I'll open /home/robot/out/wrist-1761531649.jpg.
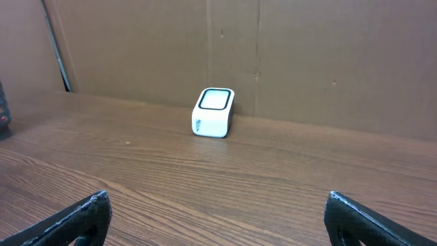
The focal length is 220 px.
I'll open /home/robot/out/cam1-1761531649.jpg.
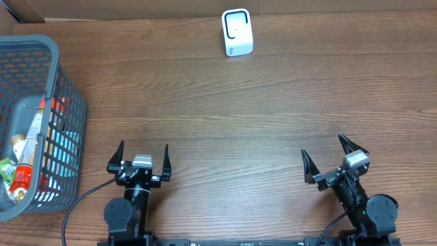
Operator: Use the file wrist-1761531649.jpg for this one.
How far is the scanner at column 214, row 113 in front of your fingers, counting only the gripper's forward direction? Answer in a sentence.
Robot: I'd say 41.4 cm.
